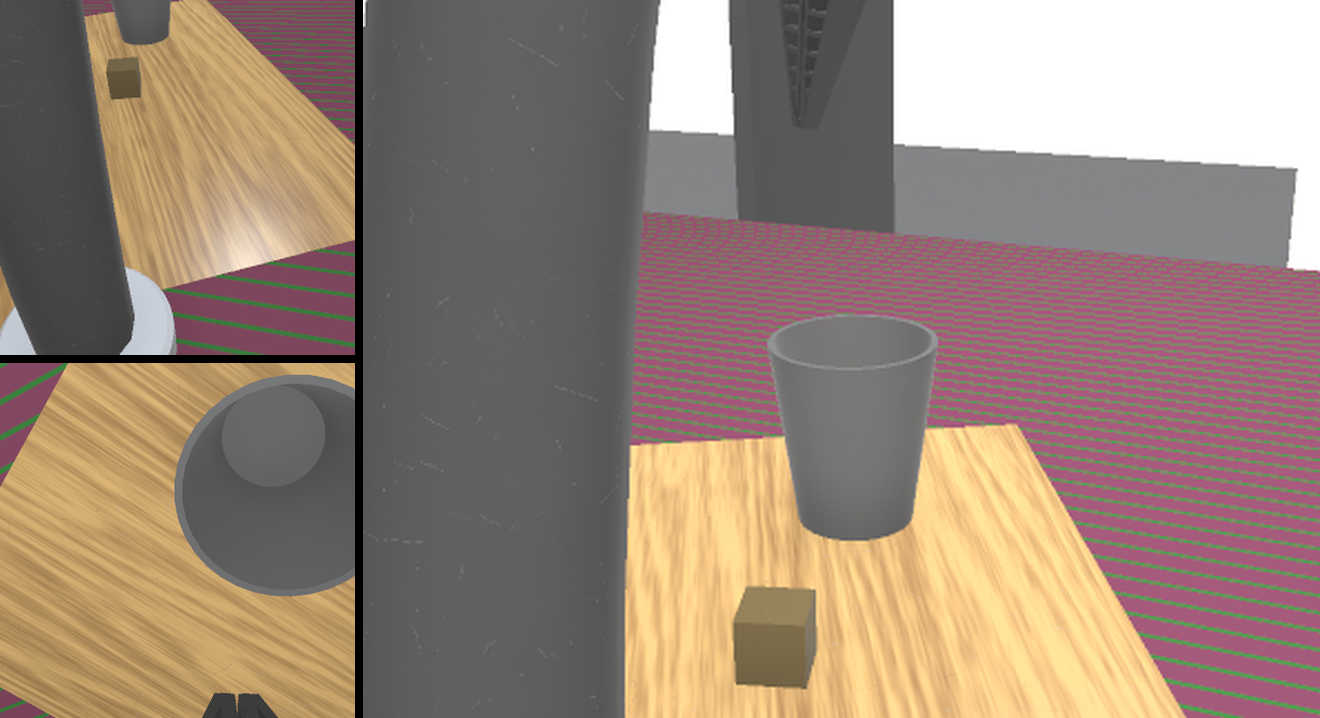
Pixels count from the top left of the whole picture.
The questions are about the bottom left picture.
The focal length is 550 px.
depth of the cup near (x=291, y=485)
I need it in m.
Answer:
0.288 metres
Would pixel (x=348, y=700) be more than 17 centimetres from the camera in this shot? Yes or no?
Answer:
yes
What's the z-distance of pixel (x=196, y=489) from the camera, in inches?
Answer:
8.9 inches
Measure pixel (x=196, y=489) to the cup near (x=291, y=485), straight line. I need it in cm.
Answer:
8.2 centimetres
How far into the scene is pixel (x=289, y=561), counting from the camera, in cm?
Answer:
23.0 centimetres
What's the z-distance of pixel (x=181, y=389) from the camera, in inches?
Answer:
11.0 inches
